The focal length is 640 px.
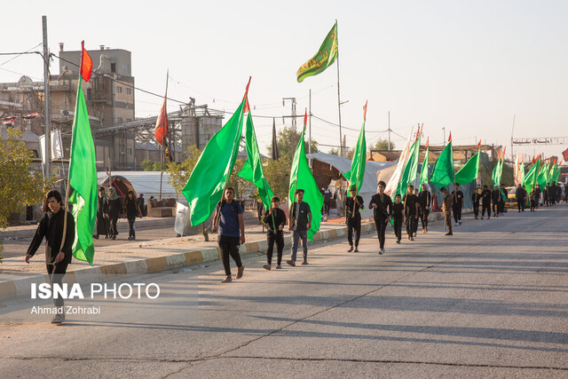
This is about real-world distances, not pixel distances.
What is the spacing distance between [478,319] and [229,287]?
14.1ft

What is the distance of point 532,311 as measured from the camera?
7.79m

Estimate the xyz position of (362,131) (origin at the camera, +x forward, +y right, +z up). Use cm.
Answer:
(1939, 236, 174)

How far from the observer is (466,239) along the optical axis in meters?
19.4

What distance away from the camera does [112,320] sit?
7672 millimetres

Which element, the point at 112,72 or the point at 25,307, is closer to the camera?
the point at 25,307

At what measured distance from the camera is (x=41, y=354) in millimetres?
6031

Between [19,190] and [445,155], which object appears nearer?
[19,190]

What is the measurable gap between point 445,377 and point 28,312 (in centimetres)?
589

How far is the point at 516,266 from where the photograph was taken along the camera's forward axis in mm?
12391

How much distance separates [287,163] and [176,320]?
1871 centimetres

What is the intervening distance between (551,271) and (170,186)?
43.7 m

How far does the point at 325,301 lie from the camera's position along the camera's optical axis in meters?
8.71

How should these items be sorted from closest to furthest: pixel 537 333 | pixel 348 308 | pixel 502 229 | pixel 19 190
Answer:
pixel 537 333, pixel 348 308, pixel 19 190, pixel 502 229

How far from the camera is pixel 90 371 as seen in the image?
536 cm

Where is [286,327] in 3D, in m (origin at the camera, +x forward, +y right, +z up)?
(6.99, 0.02, -1.50)

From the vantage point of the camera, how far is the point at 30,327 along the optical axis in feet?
24.7

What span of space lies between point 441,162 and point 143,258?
49.2 feet

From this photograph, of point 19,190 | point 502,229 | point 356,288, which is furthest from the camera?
point 502,229

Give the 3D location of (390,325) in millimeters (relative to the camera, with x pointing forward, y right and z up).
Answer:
(7027, 1156, -1480)

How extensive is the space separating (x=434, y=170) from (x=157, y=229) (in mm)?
11343

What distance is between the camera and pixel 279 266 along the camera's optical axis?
1288 centimetres

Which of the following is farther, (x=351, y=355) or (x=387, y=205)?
(x=387, y=205)
